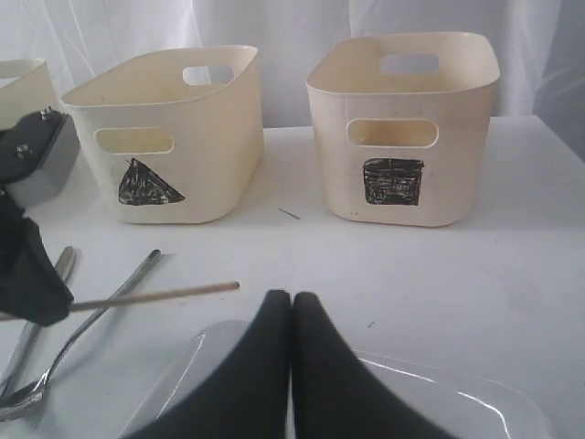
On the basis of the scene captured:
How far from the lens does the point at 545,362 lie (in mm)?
292

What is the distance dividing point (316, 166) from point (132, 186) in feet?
0.739

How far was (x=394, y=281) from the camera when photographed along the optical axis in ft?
1.219

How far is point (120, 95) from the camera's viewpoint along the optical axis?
1.721 feet

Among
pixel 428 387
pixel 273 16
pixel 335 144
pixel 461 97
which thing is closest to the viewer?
pixel 428 387

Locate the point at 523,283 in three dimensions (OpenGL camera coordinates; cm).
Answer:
(18.1, -6.2, -35.5)

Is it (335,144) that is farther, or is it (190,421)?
(335,144)

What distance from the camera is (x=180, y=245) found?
17.63 inches

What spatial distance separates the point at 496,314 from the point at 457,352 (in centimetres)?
5.1

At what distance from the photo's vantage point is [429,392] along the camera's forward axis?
281 mm

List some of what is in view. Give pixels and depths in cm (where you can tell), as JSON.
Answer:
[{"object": "large white plate", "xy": [439, 389], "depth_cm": 28.2}, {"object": "triangle bin", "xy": [165, 137]}, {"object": "square bin", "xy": [402, 128], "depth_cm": 57.6}]

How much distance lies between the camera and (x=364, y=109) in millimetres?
363

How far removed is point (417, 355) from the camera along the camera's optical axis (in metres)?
0.305

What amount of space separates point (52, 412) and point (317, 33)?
54.4 cm

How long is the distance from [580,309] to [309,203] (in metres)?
0.263

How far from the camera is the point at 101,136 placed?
0.433m

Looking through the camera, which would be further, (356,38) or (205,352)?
(356,38)

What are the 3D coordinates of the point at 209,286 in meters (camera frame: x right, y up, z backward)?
(-0.069, -0.069, -0.381)
